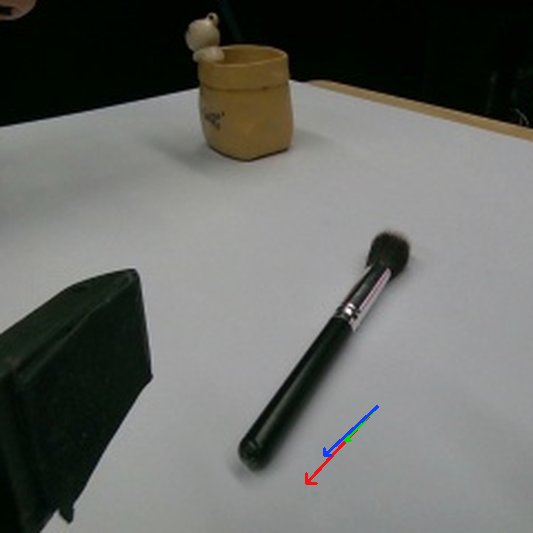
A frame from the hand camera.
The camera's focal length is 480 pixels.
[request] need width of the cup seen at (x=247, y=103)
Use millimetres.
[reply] 72
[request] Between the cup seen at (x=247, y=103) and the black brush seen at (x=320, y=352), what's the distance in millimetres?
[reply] 251
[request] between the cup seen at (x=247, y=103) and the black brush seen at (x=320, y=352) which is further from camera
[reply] cup
